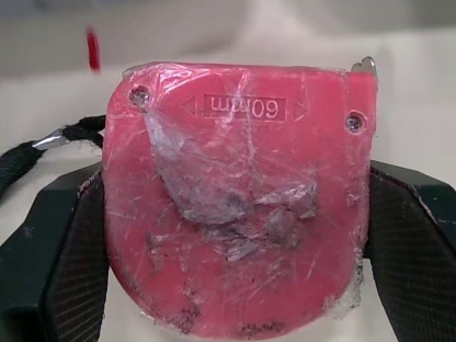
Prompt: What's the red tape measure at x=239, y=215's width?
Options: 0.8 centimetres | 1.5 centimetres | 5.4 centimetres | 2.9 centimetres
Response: 5.4 centimetres

